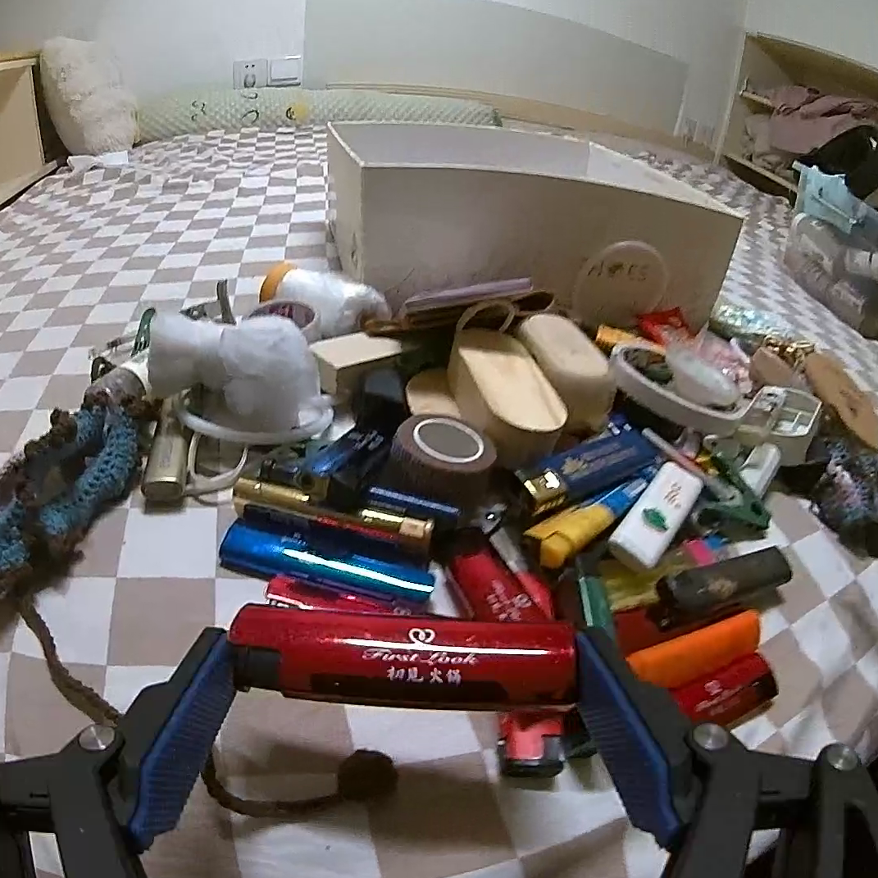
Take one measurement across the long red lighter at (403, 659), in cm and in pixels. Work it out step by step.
Physical size ≈ 2.1 cm
Endpoints: (400, 708), (406, 616)
Size in the image = √((406 - 400)² + (708 - 616)²) = 92 px
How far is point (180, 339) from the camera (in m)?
0.199
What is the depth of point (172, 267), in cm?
39.1
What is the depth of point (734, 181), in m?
1.053
